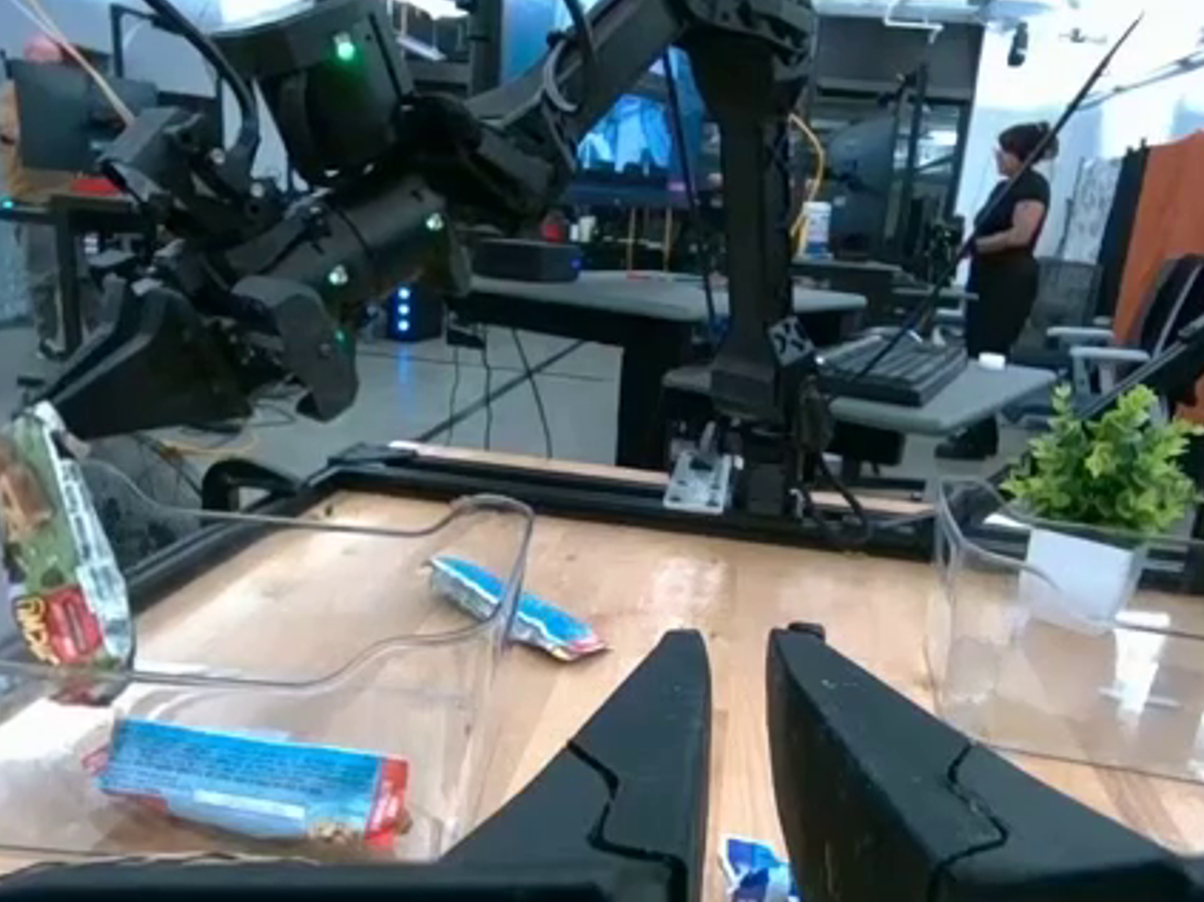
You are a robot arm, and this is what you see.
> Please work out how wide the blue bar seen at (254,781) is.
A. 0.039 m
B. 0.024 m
A
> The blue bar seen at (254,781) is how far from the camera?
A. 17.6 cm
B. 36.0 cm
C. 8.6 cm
B
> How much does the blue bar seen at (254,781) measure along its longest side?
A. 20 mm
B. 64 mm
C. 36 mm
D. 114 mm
D
